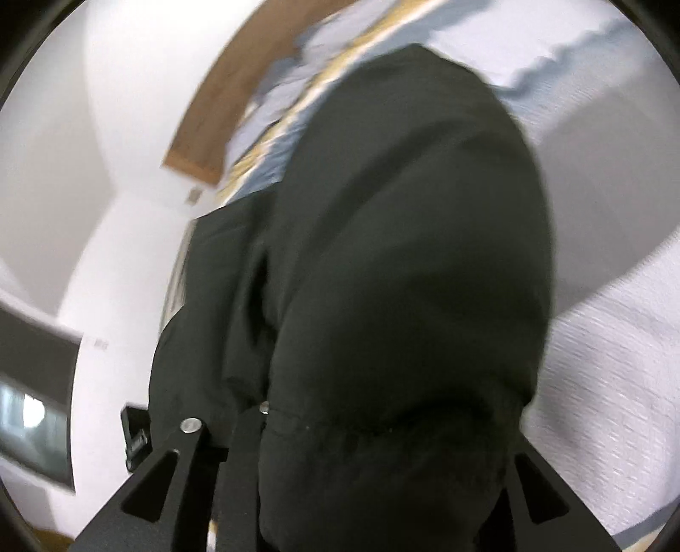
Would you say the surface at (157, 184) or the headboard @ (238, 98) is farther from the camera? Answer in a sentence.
The surface at (157, 184), it's more distant.

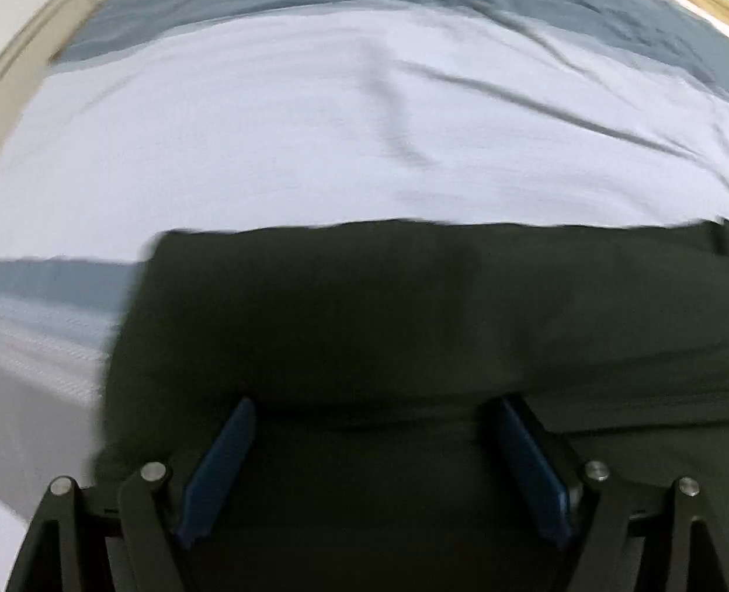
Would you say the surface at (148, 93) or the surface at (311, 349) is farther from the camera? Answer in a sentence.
The surface at (148, 93), it's more distant.

